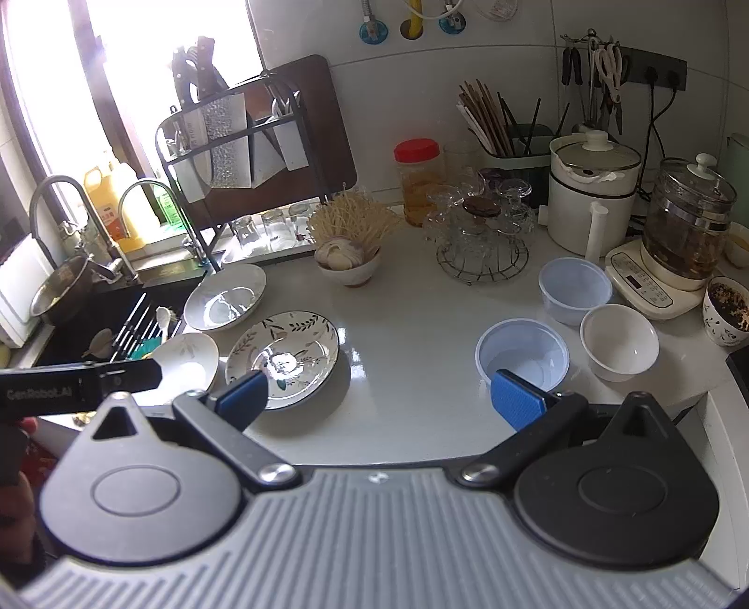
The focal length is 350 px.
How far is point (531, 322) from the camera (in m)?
0.426
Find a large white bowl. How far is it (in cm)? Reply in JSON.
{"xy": [526, 347], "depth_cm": 43.2}
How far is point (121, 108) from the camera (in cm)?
71.0
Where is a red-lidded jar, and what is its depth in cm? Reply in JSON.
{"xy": [417, 157], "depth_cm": 64.8}
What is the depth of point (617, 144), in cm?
47.0
